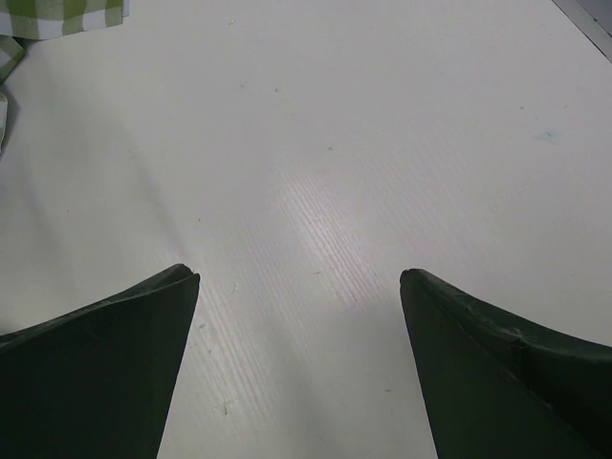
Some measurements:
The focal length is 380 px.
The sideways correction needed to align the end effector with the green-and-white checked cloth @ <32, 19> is 270mm left.
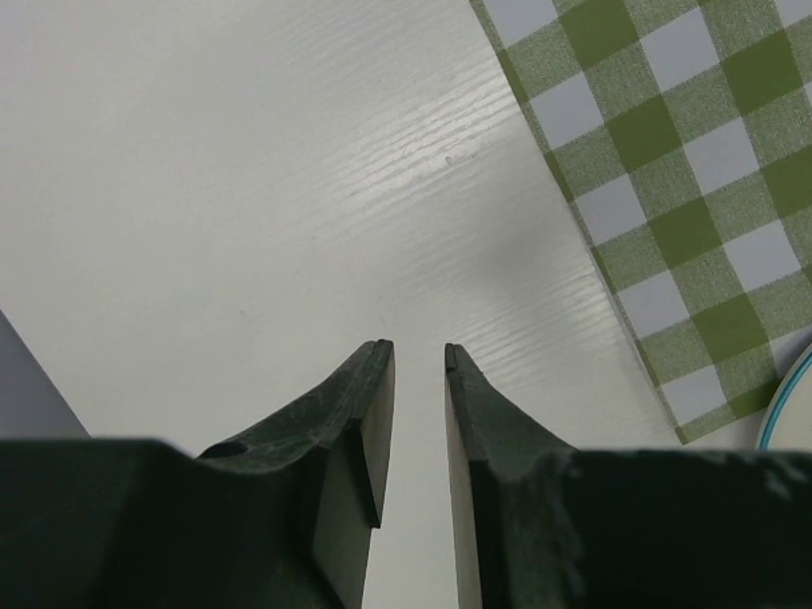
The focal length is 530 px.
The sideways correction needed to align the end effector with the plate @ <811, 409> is 178mm right.
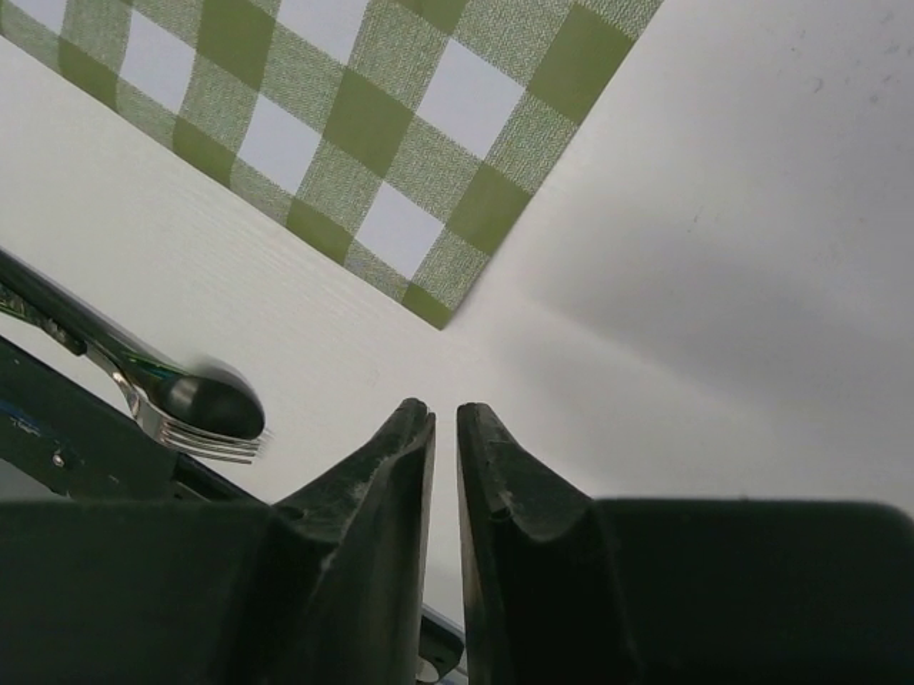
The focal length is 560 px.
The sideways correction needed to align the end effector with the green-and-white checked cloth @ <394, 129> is 15mm left.
